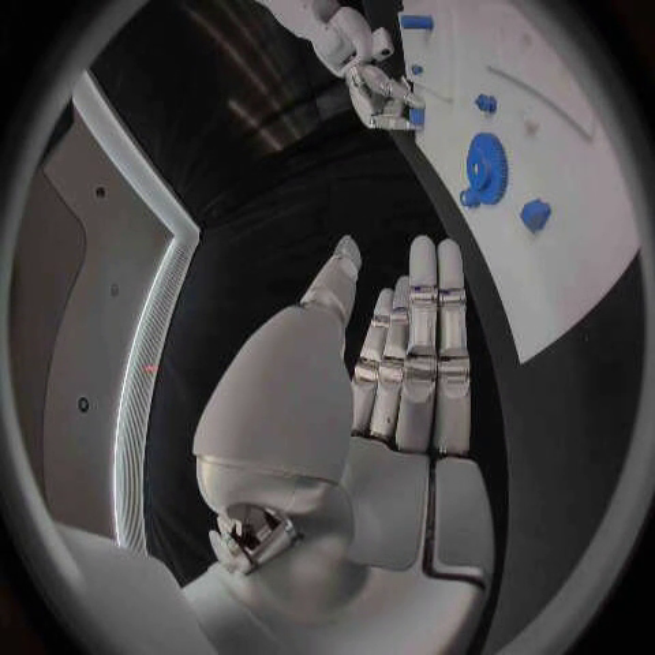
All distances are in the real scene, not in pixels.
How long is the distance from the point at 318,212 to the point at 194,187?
113.1 cm

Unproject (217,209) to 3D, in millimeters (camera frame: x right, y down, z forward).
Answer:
(-1006, -848, 1352)

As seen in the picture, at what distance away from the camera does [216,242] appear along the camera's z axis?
4.005 feet

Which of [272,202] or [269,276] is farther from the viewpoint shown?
[272,202]

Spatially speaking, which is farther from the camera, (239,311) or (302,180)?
(302,180)

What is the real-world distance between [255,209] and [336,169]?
0.65m

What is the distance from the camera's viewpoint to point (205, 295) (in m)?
1.00

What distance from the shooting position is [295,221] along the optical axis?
105.1cm

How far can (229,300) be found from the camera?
0.93 meters

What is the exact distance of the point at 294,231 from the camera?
40.10 inches

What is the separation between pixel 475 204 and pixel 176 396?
123.0 centimetres

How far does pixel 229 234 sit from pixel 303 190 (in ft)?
1.99

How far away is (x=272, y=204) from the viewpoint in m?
1.22

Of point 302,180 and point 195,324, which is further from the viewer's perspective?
point 302,180

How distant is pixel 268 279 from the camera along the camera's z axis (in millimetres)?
918

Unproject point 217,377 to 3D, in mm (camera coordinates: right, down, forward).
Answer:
(-525, 186, 760)

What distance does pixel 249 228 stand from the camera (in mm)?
1165

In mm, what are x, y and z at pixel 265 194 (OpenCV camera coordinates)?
(-528, -871, 1313)

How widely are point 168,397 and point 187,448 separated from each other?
29.2cm

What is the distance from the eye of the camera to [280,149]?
1207mm

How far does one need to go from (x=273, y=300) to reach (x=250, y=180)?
107.9 centimetres
